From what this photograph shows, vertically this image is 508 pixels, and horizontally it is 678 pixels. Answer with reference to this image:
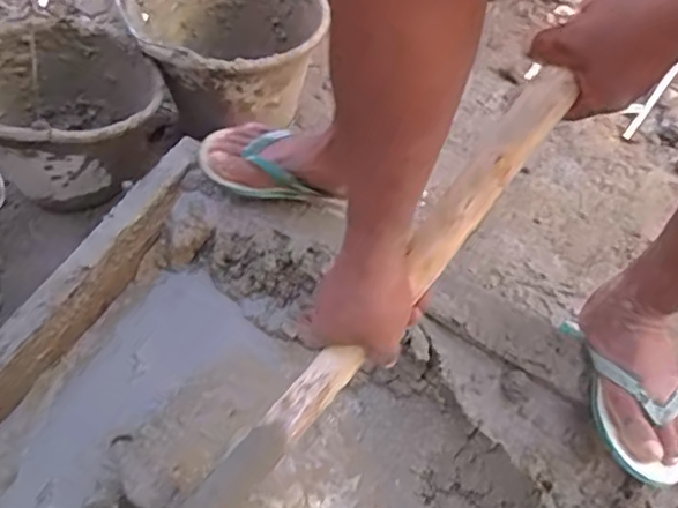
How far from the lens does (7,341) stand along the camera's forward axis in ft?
2.495

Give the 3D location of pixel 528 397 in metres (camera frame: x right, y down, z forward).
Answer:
(0.231, 0.178, 0.821)

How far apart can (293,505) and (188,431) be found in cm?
15.5

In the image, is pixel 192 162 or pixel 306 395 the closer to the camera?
pixel 306 395

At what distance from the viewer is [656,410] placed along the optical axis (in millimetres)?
743

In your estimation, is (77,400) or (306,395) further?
(77,400)

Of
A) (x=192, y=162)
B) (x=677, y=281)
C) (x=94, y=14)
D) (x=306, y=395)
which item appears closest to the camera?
(x=306, y=395)

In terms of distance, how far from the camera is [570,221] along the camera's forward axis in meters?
1.100

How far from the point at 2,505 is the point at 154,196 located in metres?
0.432

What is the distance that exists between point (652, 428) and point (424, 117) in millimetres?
510

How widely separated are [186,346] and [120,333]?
9.6 centimetres

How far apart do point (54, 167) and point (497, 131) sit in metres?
0.687

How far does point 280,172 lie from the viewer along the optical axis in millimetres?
870

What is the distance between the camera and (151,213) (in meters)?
0.885

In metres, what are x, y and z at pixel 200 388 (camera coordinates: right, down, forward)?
(-0.181, 0.175, 0.826)

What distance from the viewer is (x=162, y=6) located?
1040 mm

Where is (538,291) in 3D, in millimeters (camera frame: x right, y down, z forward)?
(299, 57, 1009)

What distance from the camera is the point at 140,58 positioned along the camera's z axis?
3.220 ft

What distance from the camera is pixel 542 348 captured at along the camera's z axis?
0.832 metres

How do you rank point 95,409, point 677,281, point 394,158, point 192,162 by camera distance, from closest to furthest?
point 394,158 < point 677,281 < point 95,409 < point 192,162

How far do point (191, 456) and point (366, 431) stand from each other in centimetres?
23.0

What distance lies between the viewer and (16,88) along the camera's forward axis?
1003mm

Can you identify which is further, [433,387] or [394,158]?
[433,387]
